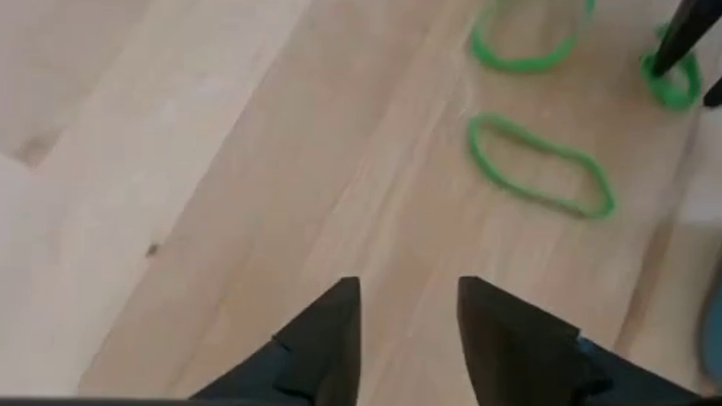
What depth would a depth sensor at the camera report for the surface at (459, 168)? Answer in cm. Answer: approx. 19.8 cm
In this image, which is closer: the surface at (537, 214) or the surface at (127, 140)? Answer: the surface at (127, 140)
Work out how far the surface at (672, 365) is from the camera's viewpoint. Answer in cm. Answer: approx. 21.5 cm
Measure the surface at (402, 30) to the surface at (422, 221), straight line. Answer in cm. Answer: approx. 8.0 cm
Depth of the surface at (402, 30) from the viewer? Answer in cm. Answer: approx. 20.0 cm
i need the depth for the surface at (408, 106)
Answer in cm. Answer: approx. 19.6 cm
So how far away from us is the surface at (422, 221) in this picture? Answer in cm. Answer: approx. 19.1 cm
